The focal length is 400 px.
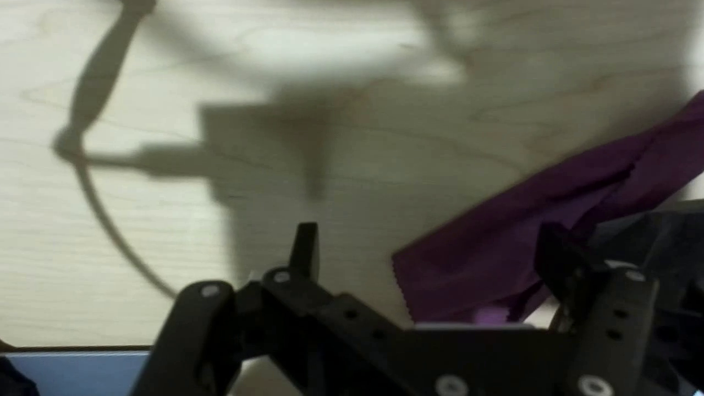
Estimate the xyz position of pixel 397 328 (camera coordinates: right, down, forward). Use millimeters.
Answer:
(9, 28, 88)

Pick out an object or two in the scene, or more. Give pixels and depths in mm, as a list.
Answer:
- purple cloth (478, 253): 190 mm

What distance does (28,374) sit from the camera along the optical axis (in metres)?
0.205

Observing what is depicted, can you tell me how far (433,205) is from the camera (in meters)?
0.182

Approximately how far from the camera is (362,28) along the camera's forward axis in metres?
0.144

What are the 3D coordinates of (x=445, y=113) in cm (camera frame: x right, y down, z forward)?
(3.6, -3.4, 16.1)

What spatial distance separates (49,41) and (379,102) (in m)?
0.118

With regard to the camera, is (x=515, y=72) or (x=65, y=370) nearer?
(x=515, y=72)

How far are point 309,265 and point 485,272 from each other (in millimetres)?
102

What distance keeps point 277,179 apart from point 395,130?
0.053 meters

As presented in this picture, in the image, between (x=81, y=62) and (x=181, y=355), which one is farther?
(x=81, y=62)

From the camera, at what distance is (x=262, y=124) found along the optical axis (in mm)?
159

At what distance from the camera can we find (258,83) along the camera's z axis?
151 millimetres

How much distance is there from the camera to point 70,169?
6.42 inches

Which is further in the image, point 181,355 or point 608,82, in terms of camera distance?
point 608,82

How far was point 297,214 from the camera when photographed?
0.589 feet

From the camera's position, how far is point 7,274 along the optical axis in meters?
0.185

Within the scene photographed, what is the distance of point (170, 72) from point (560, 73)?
0.147 m
